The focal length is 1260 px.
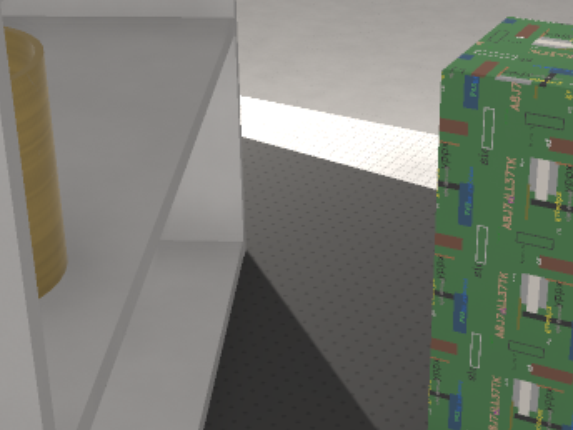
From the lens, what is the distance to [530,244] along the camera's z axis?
20.03 inches

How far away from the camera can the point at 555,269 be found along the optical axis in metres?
0.51

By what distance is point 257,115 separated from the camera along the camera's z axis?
0.99 metres

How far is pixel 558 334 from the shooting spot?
519mm

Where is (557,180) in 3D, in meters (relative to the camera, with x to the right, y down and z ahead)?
(0.106, -0.013, 0.492)

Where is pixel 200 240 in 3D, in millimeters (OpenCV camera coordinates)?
(-53, 16, 775)

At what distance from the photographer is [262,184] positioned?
87.2cm

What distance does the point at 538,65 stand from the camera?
49.8 centimetres

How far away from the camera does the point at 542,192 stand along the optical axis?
0.50 metres

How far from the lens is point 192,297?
71.3 centimetres
